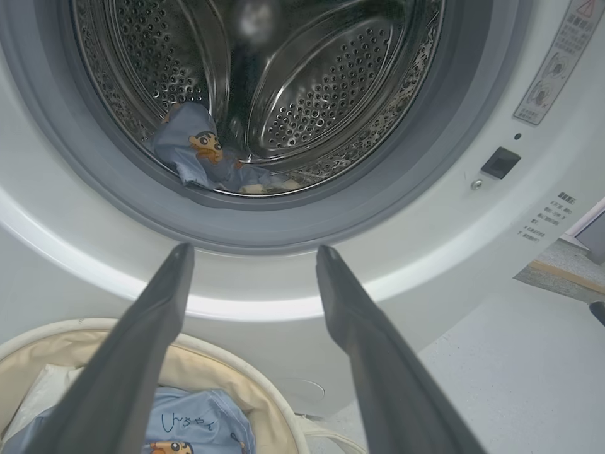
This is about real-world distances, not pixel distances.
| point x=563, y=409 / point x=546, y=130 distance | 88 centimeters. |
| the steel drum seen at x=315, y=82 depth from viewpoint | 50 centimeters. |
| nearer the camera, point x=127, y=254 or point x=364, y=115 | Point x=127, y=254. |
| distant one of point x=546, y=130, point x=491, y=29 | Point x=546, y=130. |
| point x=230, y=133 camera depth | 52 centimeters. |
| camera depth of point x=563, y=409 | 80 centimeters. |
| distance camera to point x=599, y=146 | 23 centimeters. |
